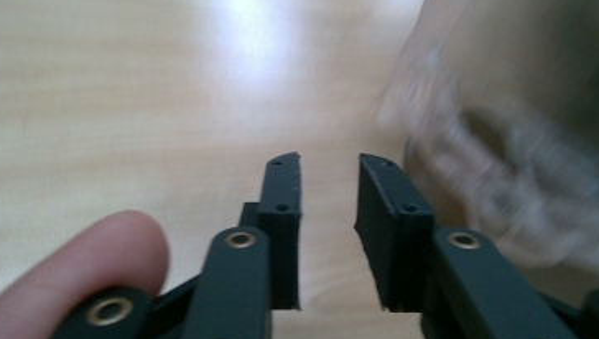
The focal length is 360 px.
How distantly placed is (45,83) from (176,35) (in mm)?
79

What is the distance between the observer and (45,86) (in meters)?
0.175

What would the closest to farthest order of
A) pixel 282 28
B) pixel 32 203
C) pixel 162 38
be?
pixel 32 203, pixel 162 38, pixel 282 28

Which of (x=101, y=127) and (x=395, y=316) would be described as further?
(x=101, y=127)

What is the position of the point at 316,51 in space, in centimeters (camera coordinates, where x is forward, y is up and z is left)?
(24.4, 8.1, -1.2)

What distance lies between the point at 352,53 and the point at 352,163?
101 millimetres

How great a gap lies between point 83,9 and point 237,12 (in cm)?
9.7

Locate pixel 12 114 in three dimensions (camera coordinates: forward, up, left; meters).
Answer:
(0.162, 0.025, 0.132)

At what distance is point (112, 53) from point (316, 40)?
0.132 m

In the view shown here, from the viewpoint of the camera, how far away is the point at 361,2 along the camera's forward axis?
0.993 ft

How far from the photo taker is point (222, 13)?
0.247 m

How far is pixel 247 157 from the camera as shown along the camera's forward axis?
0.177 metres

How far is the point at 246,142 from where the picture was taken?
182 millimetres

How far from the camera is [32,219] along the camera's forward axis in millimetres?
137

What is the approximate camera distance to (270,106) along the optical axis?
20.2 cm

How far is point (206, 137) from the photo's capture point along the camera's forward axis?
0.179 m

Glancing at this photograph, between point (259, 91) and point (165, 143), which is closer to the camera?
point (165, 143)
